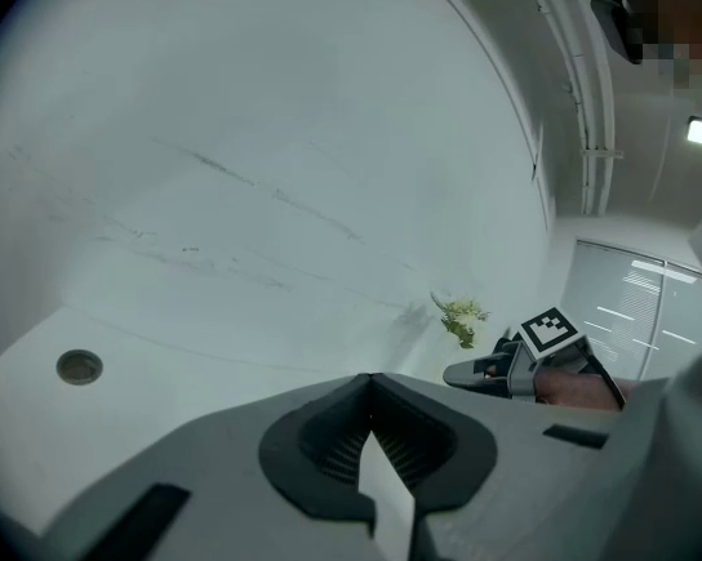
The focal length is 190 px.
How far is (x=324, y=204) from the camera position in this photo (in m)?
0.353

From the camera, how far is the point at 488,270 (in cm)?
76.1

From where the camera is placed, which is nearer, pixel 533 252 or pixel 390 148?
pixel 390 148

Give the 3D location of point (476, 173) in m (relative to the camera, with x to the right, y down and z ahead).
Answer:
(0.441, -0.385, 0.562)

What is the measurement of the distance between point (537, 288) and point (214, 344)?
2.543 meters

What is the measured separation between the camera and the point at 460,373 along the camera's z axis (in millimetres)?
235

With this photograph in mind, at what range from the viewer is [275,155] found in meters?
0.288

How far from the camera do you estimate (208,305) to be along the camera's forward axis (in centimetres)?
29.7

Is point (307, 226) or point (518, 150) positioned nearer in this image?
point (307, 226)

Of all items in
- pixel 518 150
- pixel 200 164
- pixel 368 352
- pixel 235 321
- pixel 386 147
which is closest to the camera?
pixel 200 164

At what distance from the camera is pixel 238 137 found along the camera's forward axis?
252 millimetres

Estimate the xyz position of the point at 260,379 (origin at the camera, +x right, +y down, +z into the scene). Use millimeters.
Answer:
(-196, 211, 374)

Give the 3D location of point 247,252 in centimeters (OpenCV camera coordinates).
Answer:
(-17.6, -4.8, 31.1)

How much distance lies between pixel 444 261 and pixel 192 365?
2.262ft

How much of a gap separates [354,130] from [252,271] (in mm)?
335

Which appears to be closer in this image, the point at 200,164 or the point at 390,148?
the point at 200,164

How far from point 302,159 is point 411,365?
2.212ft

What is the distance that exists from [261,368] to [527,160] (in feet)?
5.306

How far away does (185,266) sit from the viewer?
266mm

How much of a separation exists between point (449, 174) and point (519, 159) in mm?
755

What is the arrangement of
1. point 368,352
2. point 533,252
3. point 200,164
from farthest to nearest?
1. point 533,252
2. point 368,352
3. point 200,164

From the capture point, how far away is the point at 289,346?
0.391 meters

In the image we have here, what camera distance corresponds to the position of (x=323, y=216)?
0.358 m
